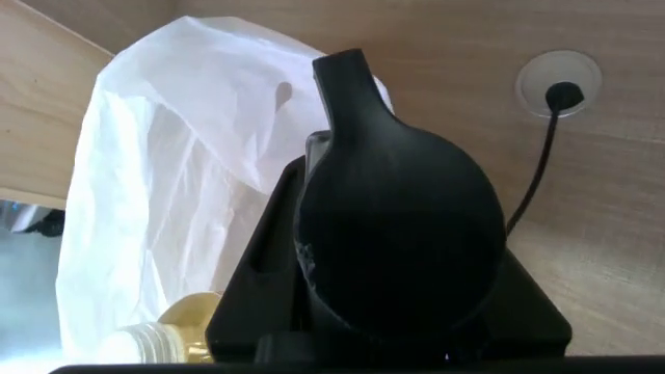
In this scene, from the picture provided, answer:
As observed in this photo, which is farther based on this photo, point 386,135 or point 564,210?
point 564,210

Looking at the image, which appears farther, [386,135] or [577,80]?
[577,80]

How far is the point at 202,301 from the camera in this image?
20.3cm

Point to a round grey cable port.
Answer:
(562, 84)

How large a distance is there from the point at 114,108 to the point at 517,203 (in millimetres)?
275

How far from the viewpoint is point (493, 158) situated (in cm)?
26.8

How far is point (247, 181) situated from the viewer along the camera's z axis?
0.955 ft

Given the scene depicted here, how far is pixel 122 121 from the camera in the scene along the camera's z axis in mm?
193

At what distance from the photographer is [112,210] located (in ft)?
0.686

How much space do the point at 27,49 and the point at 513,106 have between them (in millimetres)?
587

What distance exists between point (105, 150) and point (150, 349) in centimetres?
11.6

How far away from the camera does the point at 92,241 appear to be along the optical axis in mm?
216

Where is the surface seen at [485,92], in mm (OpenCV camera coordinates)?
(131, -77, 287)

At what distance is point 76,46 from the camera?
0.477 metres

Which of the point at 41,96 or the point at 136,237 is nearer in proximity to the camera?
the point at 136,237

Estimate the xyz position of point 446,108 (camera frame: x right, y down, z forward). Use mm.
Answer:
(102, -67, 299)

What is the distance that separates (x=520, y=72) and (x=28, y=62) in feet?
1.944

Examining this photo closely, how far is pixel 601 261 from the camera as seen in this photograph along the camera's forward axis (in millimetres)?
218
